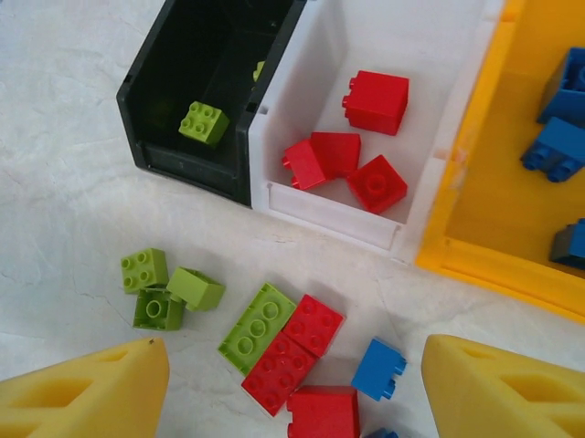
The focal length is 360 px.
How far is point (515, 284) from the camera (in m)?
0.203
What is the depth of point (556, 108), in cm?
22.9
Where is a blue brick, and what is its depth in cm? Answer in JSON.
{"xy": [382, 360], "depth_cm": 21.9}
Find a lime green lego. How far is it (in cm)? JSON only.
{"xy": [271, 309], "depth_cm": 26.9}
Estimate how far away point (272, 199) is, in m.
0.257
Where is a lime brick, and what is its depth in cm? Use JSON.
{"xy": [189, 286], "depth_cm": 26.9}
